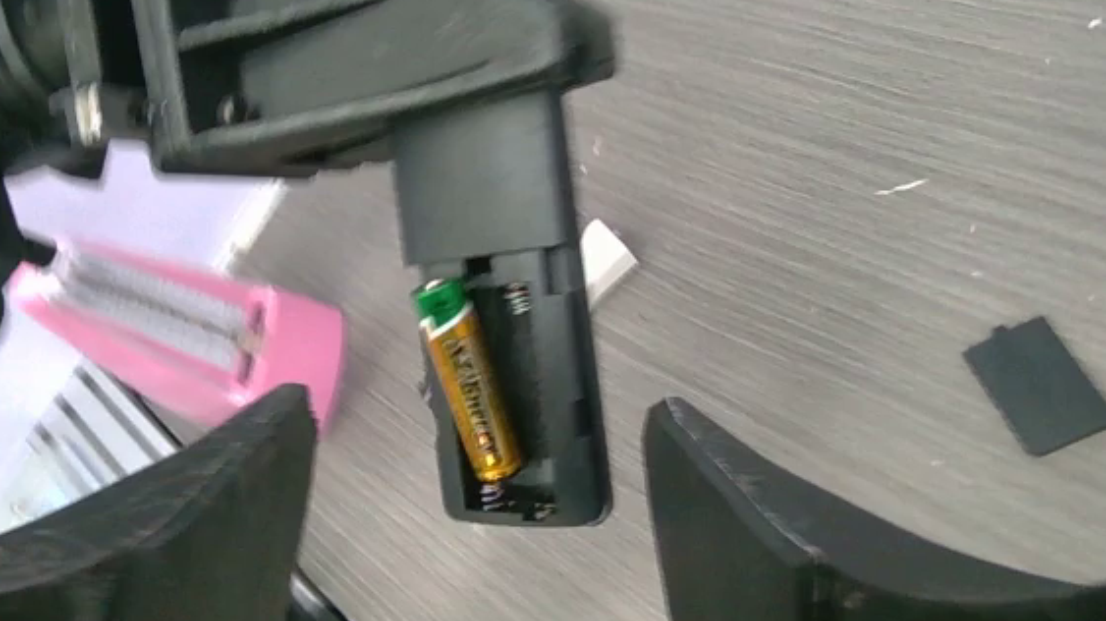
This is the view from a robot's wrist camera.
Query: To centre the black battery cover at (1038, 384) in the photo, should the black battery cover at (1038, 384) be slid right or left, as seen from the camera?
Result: Left.
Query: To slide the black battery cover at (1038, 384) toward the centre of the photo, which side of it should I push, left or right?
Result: Right.
